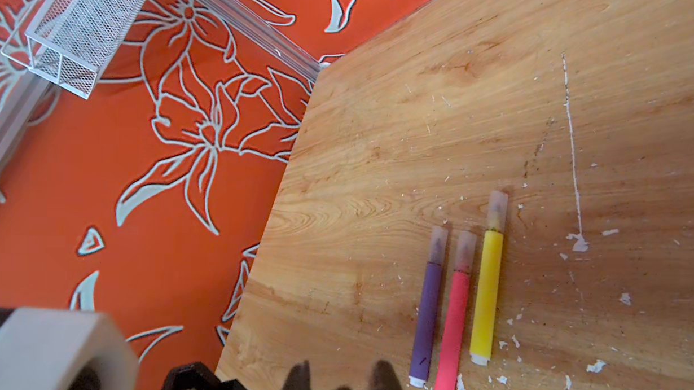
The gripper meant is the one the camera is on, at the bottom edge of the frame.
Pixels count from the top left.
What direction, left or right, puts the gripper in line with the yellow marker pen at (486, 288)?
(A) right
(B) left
(A)
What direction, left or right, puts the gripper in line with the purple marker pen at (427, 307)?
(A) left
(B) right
(B)
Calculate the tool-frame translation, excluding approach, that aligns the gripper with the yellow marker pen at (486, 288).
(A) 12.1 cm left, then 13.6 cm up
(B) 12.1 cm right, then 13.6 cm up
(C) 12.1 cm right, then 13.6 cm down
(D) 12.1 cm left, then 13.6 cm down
(C)
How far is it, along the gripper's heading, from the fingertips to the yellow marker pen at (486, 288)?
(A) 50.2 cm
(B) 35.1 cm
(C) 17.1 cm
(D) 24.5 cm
(C)
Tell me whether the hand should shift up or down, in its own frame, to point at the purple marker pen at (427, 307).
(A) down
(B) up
(A)
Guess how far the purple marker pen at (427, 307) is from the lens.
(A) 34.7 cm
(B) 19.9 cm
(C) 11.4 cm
(A)
